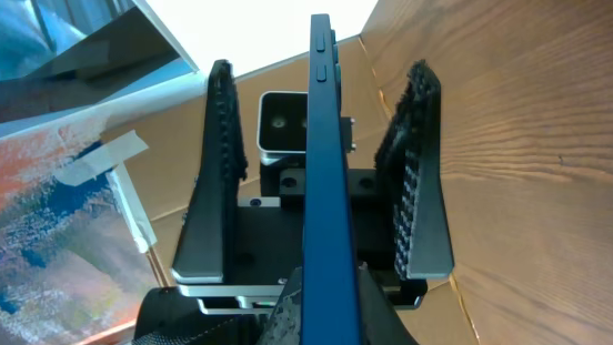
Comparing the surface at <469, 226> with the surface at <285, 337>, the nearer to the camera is the surface at <285, 337>.
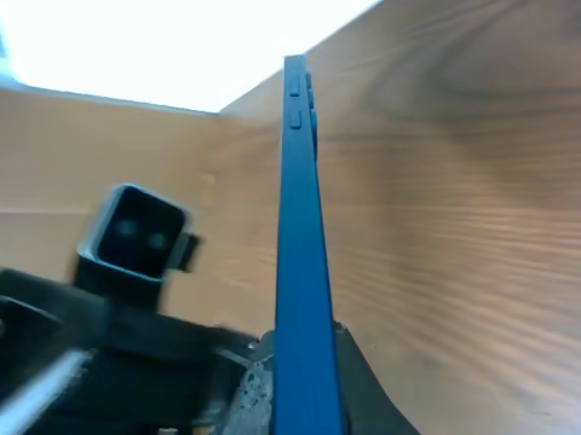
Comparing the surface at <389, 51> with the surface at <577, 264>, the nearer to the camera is the surface at <577, 264>.
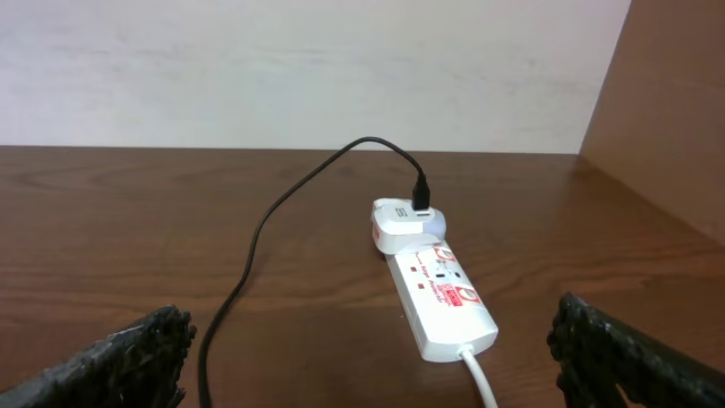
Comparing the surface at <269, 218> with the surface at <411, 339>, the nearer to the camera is the surface at <411, 339>.
